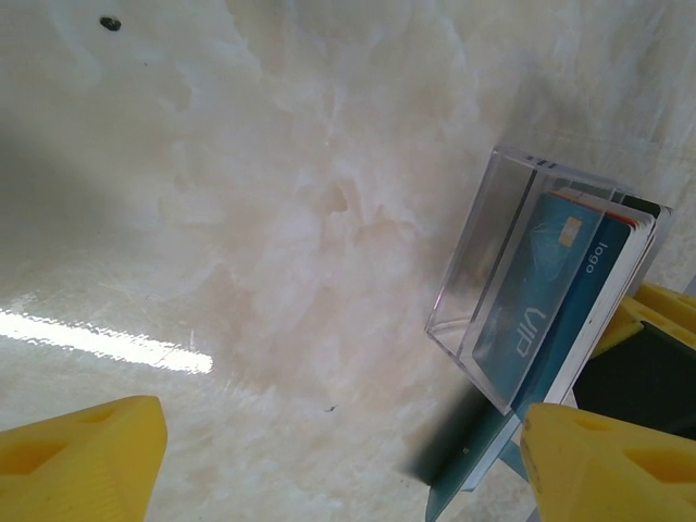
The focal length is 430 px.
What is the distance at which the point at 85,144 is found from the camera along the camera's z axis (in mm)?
103

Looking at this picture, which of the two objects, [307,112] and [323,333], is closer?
[307,112]

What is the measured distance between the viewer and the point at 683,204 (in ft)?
1.49

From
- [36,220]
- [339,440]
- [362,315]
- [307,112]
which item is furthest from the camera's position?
[339,440]

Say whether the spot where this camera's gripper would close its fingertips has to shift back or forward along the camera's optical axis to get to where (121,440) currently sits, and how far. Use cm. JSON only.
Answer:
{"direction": "back", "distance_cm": 1.7}

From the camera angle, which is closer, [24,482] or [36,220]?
[24,482]

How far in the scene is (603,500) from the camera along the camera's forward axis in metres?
0.07

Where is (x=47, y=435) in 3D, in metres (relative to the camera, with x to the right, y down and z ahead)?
(-0.050, 0.029, 0.072)

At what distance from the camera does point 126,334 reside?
130 mm

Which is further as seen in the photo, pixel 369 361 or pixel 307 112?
pixel 369 361

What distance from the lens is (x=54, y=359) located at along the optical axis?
120mm

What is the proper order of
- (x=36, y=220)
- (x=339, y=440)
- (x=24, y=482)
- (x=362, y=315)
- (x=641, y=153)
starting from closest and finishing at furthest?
1. (x=24, y=482)
2. (x=36, y=220)
3. (x=362, y=315)
4. (x=339, y=440)
5. (x=641, y=153)

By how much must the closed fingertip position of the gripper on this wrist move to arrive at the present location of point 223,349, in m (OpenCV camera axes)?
(-0.044, -0.003, 0.062)

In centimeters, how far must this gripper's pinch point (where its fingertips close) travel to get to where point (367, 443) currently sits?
17.4

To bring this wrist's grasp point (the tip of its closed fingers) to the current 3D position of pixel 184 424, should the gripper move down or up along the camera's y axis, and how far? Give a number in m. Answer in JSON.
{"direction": "down", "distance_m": 0.026}

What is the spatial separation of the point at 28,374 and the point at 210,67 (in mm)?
98

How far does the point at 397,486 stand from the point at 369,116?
266 millimetres

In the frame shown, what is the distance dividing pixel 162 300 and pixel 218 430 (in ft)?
0.22

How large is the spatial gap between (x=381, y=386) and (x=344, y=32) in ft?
0.57

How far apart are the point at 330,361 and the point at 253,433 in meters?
0.04

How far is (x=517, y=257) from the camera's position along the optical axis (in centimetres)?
18.9

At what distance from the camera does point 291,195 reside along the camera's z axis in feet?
0.48

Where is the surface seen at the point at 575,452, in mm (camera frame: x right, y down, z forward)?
(41, 33, 74)

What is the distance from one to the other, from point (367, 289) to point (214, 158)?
93 mm

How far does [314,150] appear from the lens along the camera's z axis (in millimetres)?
144

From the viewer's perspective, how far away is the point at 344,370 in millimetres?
207

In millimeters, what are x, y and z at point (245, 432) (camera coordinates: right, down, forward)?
(-41, 72, 182)
